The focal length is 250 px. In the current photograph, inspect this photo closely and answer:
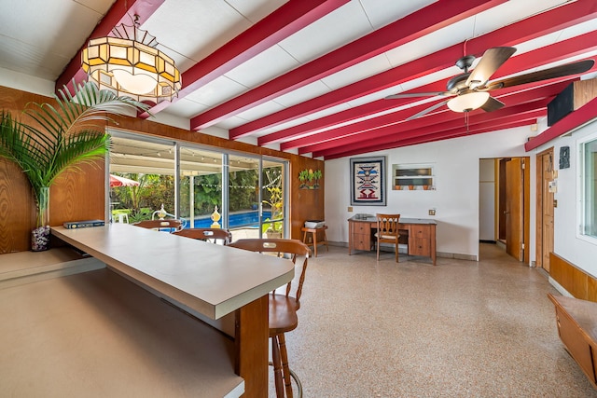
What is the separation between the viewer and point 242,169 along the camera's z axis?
4.66m

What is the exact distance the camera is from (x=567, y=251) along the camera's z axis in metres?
3.28

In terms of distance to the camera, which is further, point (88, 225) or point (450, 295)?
point (450, 295)

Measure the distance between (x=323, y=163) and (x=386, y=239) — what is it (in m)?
2.70

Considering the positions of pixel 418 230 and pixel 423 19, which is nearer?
pixel 423 19

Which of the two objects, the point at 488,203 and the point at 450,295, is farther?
the point at 488,203

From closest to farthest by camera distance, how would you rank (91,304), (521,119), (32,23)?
(91,304) → (32,23) → (521,119)

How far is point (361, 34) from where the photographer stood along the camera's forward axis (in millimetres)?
1988

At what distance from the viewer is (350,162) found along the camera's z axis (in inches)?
250

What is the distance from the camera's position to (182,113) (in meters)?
3.34

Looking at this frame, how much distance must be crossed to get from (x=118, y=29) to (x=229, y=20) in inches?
27.7

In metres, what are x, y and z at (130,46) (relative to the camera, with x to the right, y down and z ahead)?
(-0.81, -0.73, 1.18)

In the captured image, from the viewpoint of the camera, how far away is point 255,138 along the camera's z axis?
476cm

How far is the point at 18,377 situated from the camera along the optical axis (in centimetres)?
72

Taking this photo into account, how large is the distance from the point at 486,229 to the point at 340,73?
689cm

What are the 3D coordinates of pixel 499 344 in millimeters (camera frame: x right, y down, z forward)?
(1810, 1310, 2215)

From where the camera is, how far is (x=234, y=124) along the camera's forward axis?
3.93 m

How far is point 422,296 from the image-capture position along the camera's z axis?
3244 millimetres

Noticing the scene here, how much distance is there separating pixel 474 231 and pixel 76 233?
6.17 meters

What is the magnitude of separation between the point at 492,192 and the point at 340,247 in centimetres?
464

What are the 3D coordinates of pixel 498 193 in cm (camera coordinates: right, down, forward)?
(550, -15, 677)

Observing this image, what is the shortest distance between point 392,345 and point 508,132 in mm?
4926

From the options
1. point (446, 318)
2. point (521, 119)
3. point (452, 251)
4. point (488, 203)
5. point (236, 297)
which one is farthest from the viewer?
point (488, 203)
